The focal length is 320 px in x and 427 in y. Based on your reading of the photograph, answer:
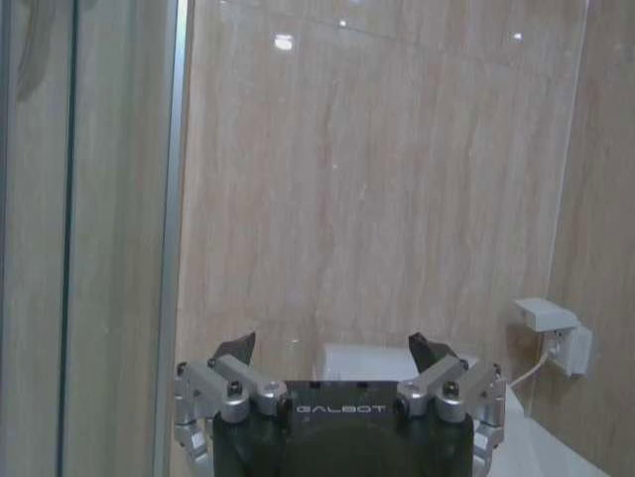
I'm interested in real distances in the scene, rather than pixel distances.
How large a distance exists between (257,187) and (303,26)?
338 mm

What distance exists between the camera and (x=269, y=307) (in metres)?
0.87

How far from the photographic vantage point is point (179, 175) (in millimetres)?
798

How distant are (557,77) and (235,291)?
1.03 m

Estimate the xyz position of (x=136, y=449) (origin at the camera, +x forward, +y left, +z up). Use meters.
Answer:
(0.795, 0.459, -0.383)

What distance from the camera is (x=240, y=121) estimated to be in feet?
2.73

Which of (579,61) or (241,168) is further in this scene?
(579,61)

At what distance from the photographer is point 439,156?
2.939 ft

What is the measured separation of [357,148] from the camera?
2.841ft

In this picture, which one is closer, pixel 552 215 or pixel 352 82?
pixel 352 82

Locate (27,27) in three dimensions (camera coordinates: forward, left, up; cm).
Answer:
(73.7, 67.5, 37.2)

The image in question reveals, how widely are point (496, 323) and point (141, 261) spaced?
0.99 metres

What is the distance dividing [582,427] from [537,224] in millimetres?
423

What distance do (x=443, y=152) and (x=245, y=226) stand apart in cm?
56.3

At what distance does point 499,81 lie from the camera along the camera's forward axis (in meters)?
0.91

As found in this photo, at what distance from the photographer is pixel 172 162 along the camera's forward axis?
789mm

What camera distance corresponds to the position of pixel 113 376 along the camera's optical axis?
0.75 meters

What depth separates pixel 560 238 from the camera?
94.4 centimetres

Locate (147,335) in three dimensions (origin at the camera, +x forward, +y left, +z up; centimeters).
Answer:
(78.6, 42.6, -16.8)

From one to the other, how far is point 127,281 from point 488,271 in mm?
976
